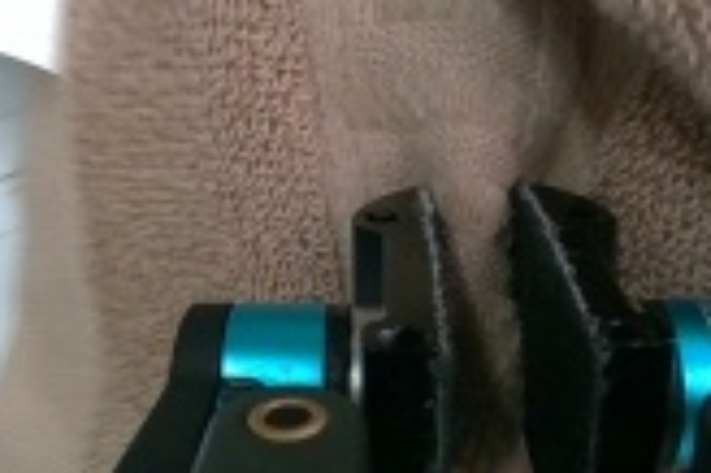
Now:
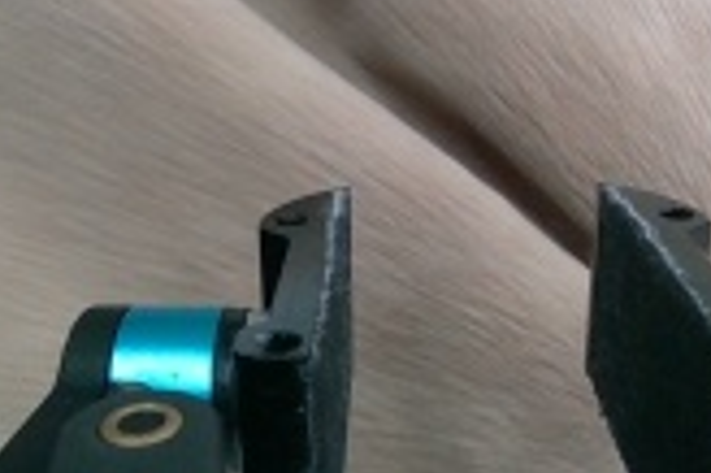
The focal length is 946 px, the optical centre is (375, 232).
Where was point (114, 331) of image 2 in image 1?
on the gripper
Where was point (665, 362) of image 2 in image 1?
on the gripper
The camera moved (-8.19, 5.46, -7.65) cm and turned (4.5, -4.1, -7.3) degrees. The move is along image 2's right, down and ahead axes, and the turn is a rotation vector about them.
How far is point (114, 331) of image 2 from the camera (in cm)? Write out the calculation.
Same point in image 1: it moves with the camera, so can't triangulate
Depth ≈ 7.8 cm
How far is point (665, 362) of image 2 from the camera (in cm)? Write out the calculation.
Same point in image 1: it moves with the camera, so can't triangulate
Depth ≈ 8.5 cm
